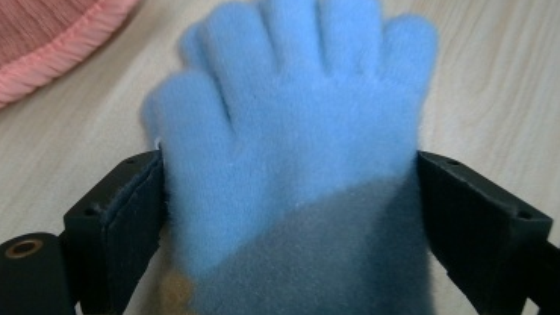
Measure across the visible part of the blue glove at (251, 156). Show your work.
Physical size ≈ 6.8 cm
Endpoints: (164, 157), (414, 156)
Size in the image = √((414 − 164)² + (157 − 156)²) = 250 px
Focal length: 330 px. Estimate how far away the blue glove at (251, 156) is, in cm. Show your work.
Distance from the camera = focal length × physical size / size in the image = 330 × 6.8 / 250 = 9.0 cm
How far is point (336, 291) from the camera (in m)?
0.073
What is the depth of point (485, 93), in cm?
12.5
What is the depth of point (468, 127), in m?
0.121
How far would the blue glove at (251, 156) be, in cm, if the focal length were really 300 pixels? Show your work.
Distance from the camera = focal length × physical size / size in the image = 300 × 6.8 / 250 = 8.2 cm
